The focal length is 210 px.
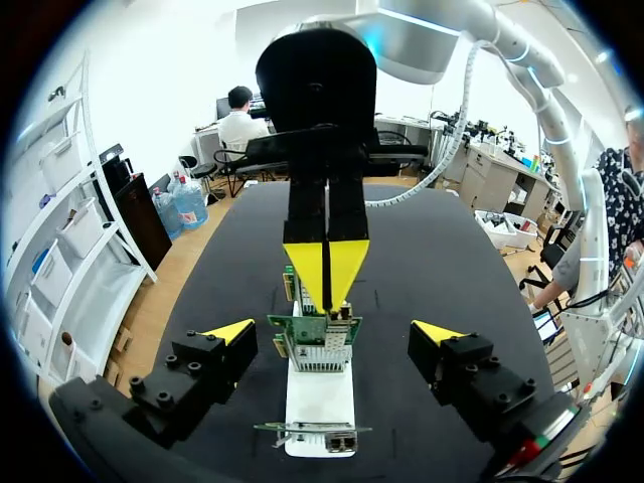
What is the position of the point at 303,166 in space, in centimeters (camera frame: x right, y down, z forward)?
(-1.9, -5.2, 13.1)

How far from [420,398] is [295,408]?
0.157 meters

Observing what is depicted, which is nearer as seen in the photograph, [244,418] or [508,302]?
[244,418]

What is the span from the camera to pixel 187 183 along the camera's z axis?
4.893 ft

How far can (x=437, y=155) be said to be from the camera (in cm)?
225.1

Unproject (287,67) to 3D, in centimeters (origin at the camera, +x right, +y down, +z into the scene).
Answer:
(-2.3, -9.3, 8.0)

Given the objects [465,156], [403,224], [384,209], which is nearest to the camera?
[403,224]

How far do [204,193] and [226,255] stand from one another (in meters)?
2.084

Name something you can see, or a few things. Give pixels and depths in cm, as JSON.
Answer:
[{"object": "board", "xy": [322, 337], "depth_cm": 16.1}]

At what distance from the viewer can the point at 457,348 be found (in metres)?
0.066

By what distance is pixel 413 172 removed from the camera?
102.24 inches

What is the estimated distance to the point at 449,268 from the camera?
374 mm

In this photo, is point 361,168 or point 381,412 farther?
point 381,412

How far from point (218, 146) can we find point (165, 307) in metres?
2.127

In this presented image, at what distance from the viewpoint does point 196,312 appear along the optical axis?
0.287 meters

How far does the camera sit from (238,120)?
1.550m

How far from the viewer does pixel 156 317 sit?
96.9 cm

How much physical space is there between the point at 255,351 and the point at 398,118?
2707 mm
